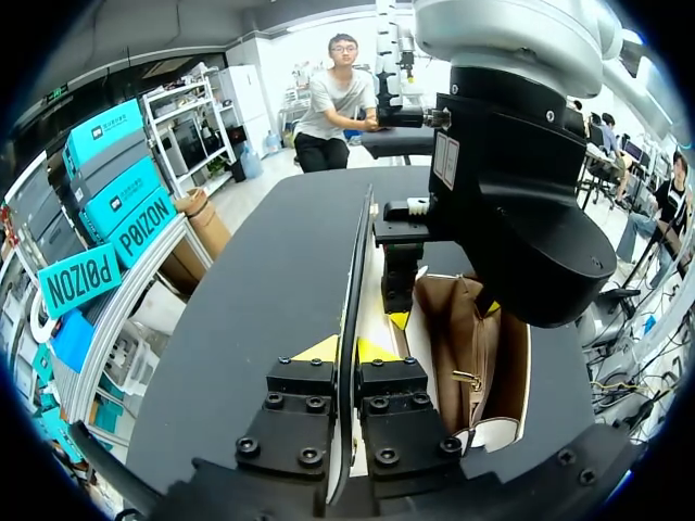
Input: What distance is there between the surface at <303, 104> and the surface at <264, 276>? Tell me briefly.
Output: Approximately 4785 millimeters.
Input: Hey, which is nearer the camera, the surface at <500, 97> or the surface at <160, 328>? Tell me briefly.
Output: Looks like the surface at <500, 97>.
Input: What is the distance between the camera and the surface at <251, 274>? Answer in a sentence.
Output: The camera is 414 millimeters from the surface at <251, 274>.
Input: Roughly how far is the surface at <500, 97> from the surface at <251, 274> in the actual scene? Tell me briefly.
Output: roughly 442 millimeters
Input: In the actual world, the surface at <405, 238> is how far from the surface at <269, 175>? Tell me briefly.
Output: About 3668 millimeters apart.
